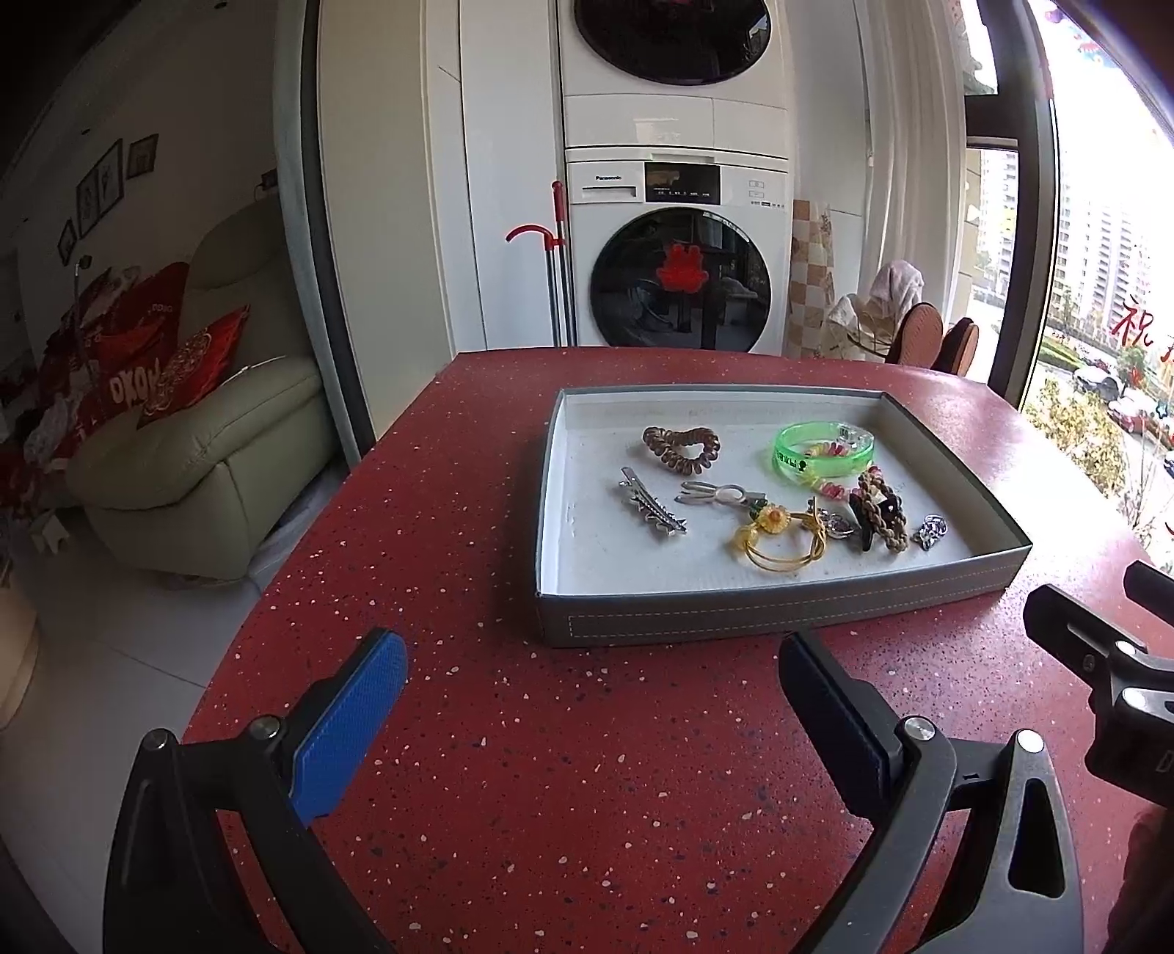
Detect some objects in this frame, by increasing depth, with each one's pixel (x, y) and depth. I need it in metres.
1. brown coil hair tie: [896, 538]; 0.224 m
2. silver hair clip: [934, 528]; 0.229 m
3. gray shallow tray: [604, 576]; 0.234 m
4. silver hair clip: [837, 526]; 0.243 m
5. gold bracelet: [770, 518]; 0.247 m
6. silver hair clip: [652, 511]; 0.262 m
7. silver hair clip: [693, 492]; 0.283 m
8. brown beaded hair tie: [665, 444]; 0.305 m
9. green plastic bracelet: [791, 443]; 0.309 m
10. brown chair: [958, 347]; 0.701 m
11. white washing machine: [685, 249]; 1.028 m

